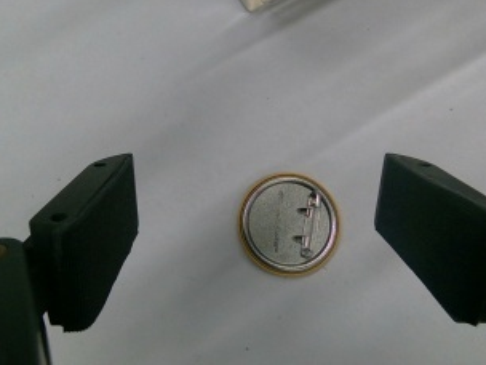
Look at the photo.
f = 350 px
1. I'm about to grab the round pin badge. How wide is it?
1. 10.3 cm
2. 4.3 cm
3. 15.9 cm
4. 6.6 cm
2
